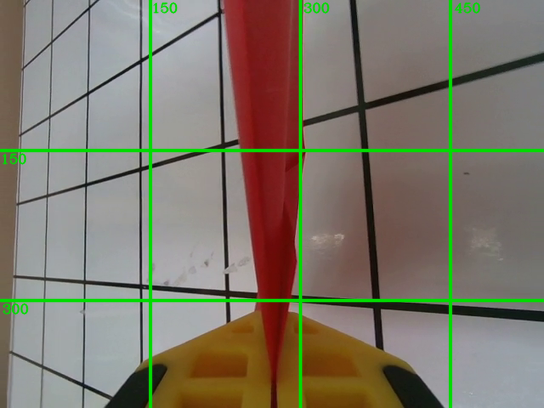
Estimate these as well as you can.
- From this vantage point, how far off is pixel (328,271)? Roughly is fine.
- Approximately 7 inches.
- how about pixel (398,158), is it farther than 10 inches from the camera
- No.
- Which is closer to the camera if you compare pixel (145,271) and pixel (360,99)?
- Pixel (360,99).
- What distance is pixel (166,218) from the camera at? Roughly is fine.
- Approximately 10 inches.
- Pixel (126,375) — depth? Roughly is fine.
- Approximately 11 inches.
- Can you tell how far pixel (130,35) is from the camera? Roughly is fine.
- Approximately 12 inches.
